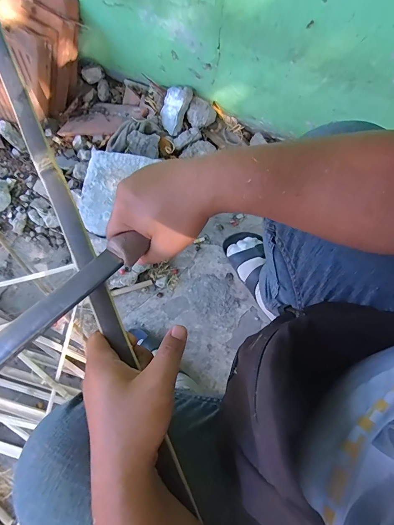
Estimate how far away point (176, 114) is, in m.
0.788
